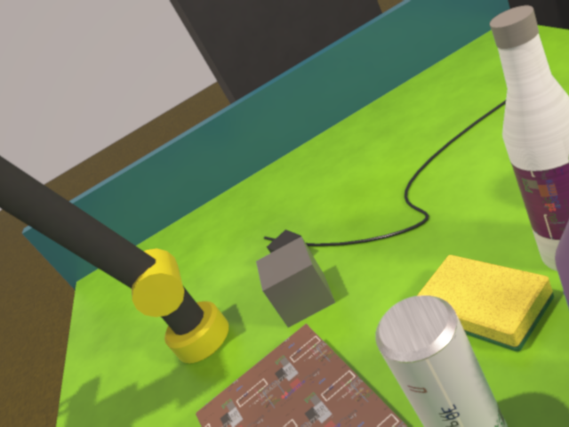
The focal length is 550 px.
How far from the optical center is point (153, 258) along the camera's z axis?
23.72 inches

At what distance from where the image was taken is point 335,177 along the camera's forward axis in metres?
0.823

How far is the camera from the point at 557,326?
44.5 centimetres

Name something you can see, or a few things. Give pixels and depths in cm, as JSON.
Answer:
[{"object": "block", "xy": [294, 282], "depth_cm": 58.0}, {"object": "bottle", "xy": [538, 129], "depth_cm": 41.0}, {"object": "sponge", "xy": [492, 299], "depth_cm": 46.7}]

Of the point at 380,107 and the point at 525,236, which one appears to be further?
the point at 380,107

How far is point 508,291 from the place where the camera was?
465 mm

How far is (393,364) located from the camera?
33.6 centimetres

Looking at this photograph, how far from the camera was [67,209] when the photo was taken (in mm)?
545

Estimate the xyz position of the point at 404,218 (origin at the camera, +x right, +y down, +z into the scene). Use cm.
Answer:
(14.4, 0.6, 66.2)

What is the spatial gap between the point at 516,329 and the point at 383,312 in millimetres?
147

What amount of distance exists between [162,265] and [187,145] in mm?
369

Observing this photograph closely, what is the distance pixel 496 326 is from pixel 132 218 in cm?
66.9

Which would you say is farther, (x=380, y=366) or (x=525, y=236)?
(x=525, y=236)

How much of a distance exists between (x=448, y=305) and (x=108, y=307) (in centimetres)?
62.4

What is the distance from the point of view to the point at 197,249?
85.1 cm

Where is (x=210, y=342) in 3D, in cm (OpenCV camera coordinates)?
(-8.3, 14.4, 62.4)

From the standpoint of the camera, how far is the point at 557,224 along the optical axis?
45.3 cm

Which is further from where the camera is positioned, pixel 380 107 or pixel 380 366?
pixel 380 107
